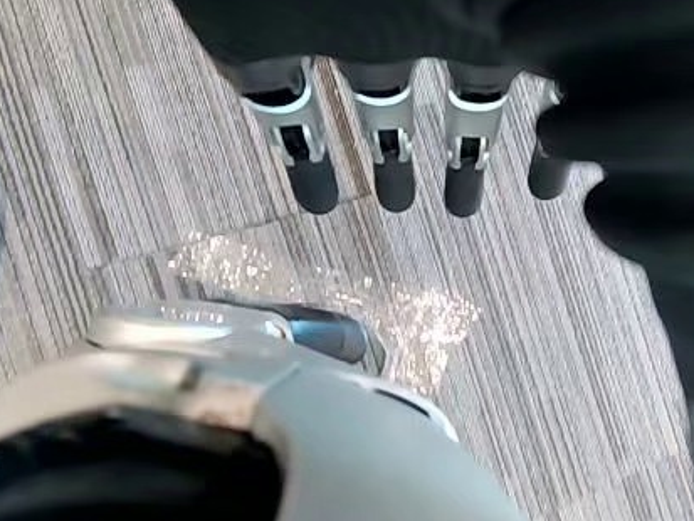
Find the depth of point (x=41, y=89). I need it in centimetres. Close to 64.3 centimetres.
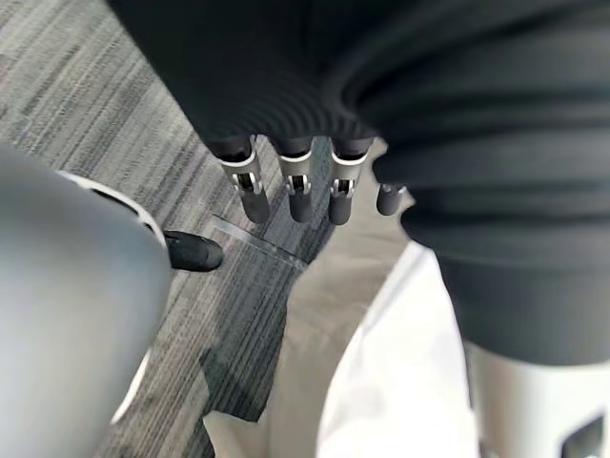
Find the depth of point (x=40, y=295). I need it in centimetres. Close to 12.1 centimetres.
